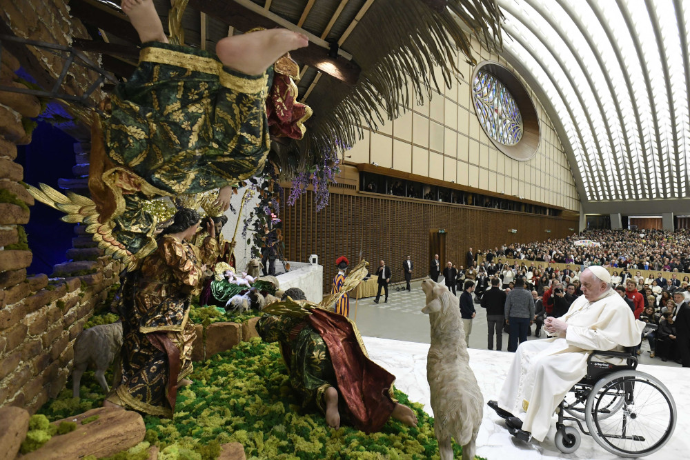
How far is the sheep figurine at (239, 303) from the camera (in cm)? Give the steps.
Edges: (224, 306), (250, 306)
Real span ≈ 26.0 cm
Span in the image = 250 - 224 = 26 px
Focal length ≈ 380 px
Distance = focal length · real span / span in the image = 380 · 26.0 / 26 = 380.0 cm
